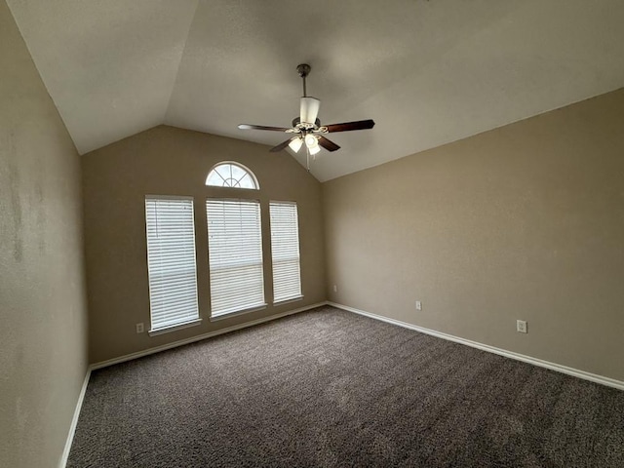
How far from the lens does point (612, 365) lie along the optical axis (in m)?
2.26

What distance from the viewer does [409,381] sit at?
2447 mm

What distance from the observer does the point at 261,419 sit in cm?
204

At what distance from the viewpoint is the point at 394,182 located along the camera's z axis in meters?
3.88

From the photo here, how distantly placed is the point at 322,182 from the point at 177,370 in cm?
373

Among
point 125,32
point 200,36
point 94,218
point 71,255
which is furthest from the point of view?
point 94,218

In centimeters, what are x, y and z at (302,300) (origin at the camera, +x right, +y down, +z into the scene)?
(-17, 122, 476)

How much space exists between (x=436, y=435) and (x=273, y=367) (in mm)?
1635

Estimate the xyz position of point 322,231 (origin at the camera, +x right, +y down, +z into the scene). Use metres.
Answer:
(0.20, -0.05, 5.14)

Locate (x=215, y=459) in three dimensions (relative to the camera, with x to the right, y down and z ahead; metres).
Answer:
(-0.62, 1.47, 1.69)

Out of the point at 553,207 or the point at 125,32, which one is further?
the point at 553,207

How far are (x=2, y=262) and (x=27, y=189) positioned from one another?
532mm

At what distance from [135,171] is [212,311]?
2.10 m

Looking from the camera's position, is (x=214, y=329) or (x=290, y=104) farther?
(x=214, y=329)

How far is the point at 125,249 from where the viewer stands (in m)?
3.13

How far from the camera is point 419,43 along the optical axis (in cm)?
212

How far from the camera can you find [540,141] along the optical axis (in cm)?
257

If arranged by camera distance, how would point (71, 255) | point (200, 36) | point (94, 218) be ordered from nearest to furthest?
point (200, 36)
point (71, 255)
point (94, 218)

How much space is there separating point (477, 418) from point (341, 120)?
10.8 feet

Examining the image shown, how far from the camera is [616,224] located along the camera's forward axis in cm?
222

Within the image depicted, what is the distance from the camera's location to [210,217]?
3.77 metres

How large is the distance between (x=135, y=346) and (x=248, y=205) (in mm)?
2364

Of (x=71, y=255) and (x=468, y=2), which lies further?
(x=71, y=255)
